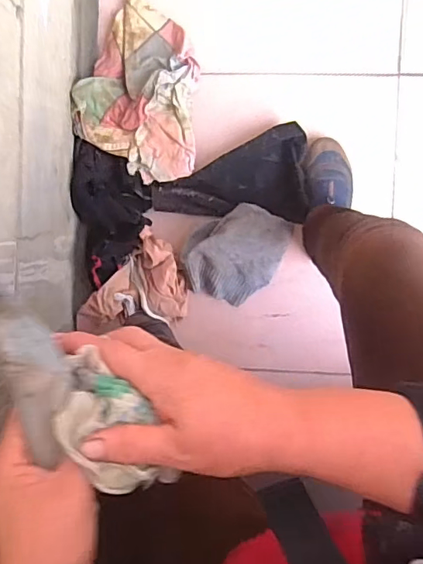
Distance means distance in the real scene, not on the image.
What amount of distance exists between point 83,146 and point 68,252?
21.6 centimetres

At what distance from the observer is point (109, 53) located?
39.34 inches

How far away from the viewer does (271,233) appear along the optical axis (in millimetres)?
1025

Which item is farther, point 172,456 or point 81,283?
point 81,283

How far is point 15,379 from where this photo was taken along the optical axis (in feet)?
0.938

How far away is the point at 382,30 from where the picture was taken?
1.035 meters

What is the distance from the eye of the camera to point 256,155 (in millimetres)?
994

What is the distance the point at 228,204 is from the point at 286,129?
0.610ft

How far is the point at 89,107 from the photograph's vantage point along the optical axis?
0.963 m

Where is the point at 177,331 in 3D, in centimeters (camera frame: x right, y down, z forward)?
(-7.2, 10.4, 106.9)

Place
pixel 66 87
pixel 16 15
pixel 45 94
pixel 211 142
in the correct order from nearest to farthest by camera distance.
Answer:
1. pixel 16 15
2. pixel 45 94
3. pixel 66 87
4. pixel 211 142

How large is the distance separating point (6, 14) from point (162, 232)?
0.504m

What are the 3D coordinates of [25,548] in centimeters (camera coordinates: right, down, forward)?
(-10.3, 14.7, 27.9)

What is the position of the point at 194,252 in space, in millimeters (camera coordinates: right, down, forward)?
(-36, -61, 1013)

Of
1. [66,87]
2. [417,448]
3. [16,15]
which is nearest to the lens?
[417,448]

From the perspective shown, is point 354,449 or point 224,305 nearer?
point 354,449

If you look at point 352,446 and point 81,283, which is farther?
point 81,283

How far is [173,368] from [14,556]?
13.4cm

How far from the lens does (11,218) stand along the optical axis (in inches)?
28.31

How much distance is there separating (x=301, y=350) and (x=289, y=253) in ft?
0.674

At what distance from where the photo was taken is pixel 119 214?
1.005 meters

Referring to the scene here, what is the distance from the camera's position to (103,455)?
0.286 meters

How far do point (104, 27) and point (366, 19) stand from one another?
21.79 inches
